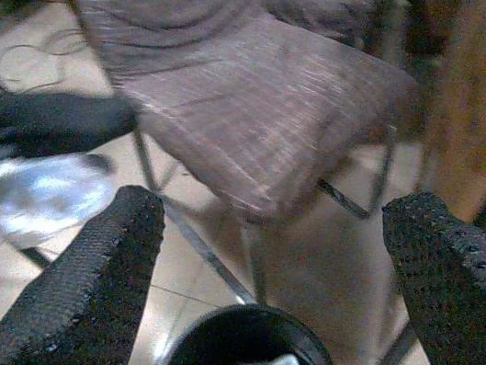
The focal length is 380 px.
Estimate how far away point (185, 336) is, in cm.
52.9
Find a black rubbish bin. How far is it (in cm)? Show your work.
Pixel: (202, 348)
Edges: (169, 352), (327, 352)
Size in pixels = 327 - 169 = 158 px
True size ~ 21.9 cm
Depth = focal length * true size / size in pixels = 380 * 21.9 / 158 = 52.7 cm
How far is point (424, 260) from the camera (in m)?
0.082
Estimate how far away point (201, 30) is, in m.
0.717
